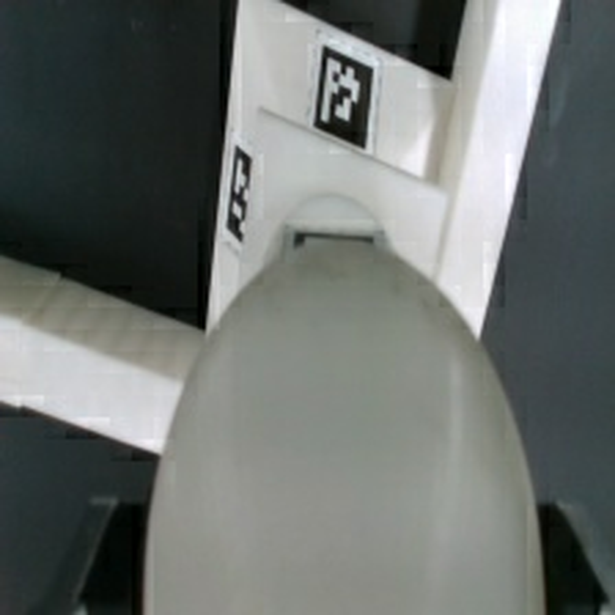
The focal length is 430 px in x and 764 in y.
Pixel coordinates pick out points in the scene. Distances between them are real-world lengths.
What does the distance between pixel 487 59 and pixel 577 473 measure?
0.146 m

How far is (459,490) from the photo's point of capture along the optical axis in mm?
74

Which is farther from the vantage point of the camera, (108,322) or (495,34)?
(108,322)

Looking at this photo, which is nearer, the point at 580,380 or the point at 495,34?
the point at 495,34

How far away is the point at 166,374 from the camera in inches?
7.11

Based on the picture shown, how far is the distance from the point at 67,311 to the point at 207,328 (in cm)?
5.8

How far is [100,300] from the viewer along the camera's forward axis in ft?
0.644

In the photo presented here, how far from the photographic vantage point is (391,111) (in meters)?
0.170

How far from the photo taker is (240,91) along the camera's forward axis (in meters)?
0.168

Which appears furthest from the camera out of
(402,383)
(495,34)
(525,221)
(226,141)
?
(525,221)

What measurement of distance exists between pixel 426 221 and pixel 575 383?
138 mm

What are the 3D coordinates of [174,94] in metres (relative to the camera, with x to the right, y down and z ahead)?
(-0.058, -0.049, 0.182)

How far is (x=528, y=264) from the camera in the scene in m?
0.205

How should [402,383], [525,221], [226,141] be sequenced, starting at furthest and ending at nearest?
[525,221], [226,141], [402,383]

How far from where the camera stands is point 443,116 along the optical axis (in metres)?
0.177

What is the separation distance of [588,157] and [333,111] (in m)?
0.120

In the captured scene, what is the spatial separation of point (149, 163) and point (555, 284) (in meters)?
0.189

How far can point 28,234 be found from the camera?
192mm

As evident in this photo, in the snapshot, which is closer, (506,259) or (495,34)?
(495,34)

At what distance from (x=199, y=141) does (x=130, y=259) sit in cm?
4.5

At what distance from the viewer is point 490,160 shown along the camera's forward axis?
16.5 centimetres

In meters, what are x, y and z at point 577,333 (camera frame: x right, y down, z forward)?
(0.130, 0.008, 0.213)

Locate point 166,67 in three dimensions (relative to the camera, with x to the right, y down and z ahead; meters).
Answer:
(-0.060, -0.055, 0.180)
